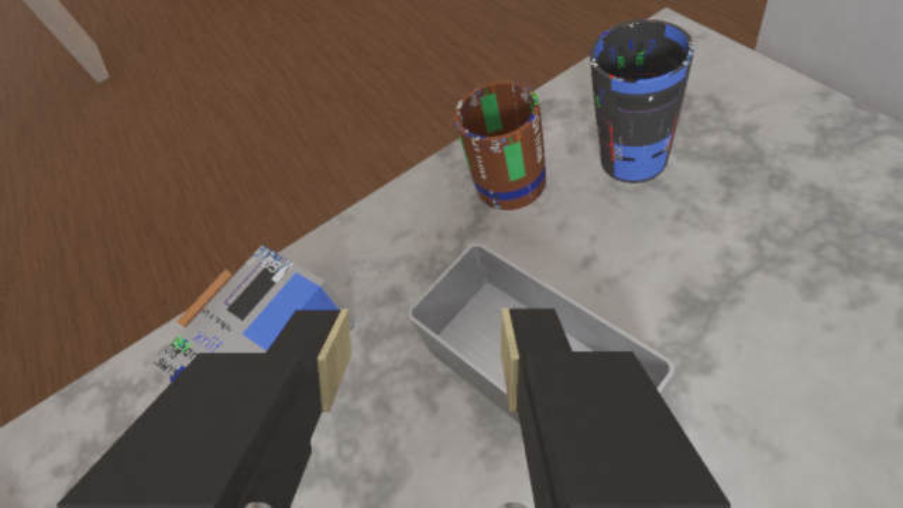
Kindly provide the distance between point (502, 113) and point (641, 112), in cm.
About 11.0 centimeters
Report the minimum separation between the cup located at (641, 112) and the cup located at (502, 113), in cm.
About 3.8 centimeters
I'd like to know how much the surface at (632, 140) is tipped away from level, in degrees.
About 86 deg
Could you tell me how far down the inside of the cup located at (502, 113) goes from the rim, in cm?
About 7.3 centimeters
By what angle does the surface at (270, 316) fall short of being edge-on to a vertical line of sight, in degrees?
About 90 deg
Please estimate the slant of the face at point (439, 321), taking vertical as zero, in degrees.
About 1 deg
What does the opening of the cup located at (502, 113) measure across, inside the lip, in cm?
About 5.5 centimeters
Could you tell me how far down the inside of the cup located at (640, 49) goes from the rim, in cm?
About 9.5 centimeters
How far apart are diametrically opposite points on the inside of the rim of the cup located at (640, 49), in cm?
About 5.9 centimeters
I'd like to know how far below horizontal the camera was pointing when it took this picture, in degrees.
About 53 deg
